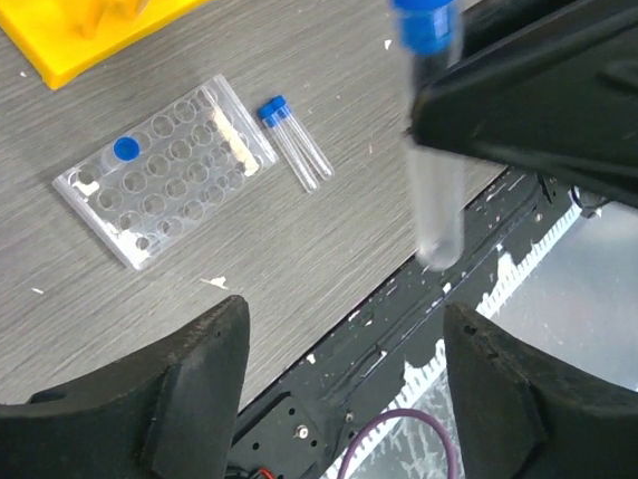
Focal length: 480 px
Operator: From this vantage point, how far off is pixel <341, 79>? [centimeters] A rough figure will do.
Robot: 44 cm
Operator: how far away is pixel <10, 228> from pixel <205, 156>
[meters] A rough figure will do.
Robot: 0.13 m
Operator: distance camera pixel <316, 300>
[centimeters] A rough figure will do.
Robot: 44 cm
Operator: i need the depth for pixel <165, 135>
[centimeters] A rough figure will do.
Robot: 35 cm
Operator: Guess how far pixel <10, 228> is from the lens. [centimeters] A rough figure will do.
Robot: 32 cm
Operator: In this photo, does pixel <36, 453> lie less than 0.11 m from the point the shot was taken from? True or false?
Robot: True
